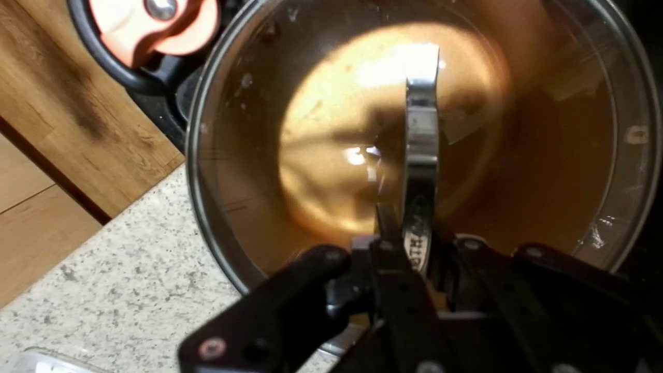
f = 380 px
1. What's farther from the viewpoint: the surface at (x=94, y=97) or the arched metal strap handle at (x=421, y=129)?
surface at (x=94, y=97)
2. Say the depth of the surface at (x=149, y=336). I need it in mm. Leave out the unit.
510
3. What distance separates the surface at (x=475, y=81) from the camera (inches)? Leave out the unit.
12.2
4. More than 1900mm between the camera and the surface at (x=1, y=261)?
no
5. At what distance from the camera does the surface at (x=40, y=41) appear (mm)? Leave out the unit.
1282
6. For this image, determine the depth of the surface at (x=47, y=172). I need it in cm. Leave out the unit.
144.9
